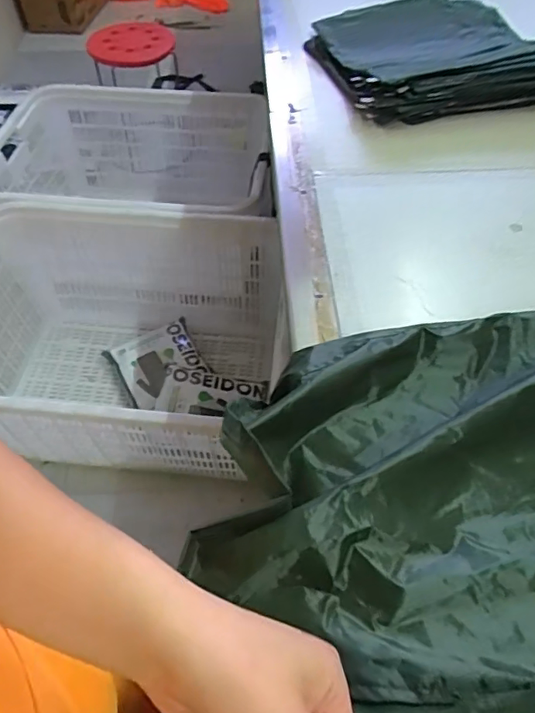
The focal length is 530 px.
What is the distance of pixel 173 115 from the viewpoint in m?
1.645

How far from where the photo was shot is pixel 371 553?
0.405 metres

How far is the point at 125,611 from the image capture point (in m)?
0.238

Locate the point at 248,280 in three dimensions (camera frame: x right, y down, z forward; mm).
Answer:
(-51, -208, 1421)

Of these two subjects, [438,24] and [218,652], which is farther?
[438,24]

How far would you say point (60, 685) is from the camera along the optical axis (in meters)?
0.352

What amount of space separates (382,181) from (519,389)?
14.12 inches

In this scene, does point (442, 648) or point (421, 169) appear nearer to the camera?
point (442, 648)

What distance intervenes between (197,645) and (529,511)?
320 mm

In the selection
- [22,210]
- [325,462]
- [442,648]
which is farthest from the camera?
[22,210]

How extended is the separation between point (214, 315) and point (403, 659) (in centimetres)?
120.6

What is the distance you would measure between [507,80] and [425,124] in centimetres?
13.4

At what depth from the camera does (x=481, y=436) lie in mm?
456

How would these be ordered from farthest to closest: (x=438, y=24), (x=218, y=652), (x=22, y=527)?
1. (x=438, y=24)
2. (x=22, y=527)
3. (x=218, y=652)

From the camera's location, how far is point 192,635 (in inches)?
8.96

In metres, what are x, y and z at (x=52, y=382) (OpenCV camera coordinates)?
(-0.589, 0.070, 1.433)

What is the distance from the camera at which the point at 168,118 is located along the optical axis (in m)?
1.655

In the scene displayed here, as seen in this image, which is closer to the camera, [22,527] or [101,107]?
[22,527]

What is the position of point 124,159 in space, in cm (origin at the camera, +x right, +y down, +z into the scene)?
(-50.2, -69.3, 179.9)

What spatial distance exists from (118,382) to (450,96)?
41.51 inches

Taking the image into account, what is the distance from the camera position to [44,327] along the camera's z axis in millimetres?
1511

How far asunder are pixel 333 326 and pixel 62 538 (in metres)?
0.362

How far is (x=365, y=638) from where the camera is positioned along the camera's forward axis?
377mm
